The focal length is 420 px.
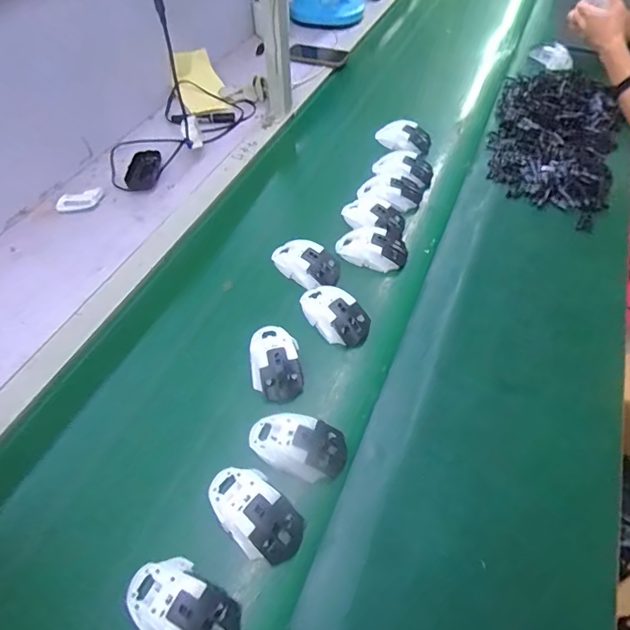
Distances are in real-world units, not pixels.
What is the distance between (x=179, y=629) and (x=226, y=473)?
15.0 cm

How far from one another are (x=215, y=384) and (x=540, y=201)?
652mm

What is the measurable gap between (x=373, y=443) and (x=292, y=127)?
2.317 ft

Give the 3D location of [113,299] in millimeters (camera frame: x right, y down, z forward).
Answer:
(-319, -25, 670)

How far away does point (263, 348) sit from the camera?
1.904 ft

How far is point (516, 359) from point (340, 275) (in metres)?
0.283

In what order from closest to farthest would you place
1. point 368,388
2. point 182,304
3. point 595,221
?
point 368,388
point 182,304
point 595,221

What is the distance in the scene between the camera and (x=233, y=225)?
2.526 feet

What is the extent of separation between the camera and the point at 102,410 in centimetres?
55.5

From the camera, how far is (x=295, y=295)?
66.4cm

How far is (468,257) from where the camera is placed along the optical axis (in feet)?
2.277

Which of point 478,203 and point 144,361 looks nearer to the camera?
point 144,361

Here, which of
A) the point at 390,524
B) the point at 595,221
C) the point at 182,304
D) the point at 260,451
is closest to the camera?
the point at 390,524

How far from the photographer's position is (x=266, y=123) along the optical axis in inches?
36.56

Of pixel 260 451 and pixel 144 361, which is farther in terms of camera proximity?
pixel 144 361

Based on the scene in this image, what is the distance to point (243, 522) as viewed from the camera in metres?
0.450

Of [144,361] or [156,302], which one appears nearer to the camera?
[144,361]

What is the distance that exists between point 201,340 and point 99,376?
14.7 centimetres

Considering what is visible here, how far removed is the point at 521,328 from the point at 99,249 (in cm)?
68.8

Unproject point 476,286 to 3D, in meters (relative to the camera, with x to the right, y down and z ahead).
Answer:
(0.248, -0.044, 0.652)

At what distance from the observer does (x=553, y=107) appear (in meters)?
0.909

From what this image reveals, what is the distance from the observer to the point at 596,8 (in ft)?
2.985

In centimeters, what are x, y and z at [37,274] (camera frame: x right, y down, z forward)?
(-48.8, -7.1, 74.4)
